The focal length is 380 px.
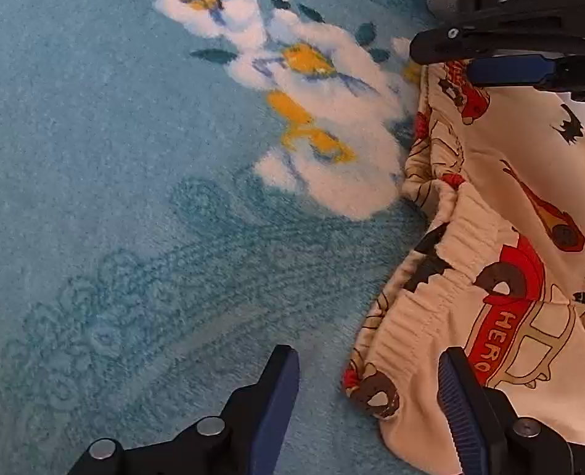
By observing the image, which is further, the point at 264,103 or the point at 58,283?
the point at 264,103

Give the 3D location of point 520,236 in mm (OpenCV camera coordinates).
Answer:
(92, -1, 134)

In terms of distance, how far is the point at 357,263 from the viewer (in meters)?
0.147

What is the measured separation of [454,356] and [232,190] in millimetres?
92

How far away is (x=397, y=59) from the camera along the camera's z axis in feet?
0.622

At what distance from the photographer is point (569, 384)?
12.4 cm

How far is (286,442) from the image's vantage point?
0.117 meters

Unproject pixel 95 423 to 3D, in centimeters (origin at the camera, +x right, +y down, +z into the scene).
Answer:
(-6.3, 5.5, 9.5)

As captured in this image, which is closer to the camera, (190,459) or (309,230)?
(190,459)

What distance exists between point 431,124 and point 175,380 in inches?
5.81

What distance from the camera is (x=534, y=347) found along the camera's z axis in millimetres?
127

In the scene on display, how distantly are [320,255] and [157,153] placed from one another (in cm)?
7.1

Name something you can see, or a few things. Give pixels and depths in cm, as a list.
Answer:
- cream garment (533,265): 13.1 cm
- teal flowered blanket (52,166): 10.9 cm

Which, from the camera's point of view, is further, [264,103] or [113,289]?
[264,103]

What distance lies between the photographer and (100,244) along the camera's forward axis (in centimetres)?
11.1

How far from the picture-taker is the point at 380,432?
13.1 centimetres

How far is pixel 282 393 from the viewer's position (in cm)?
9.2
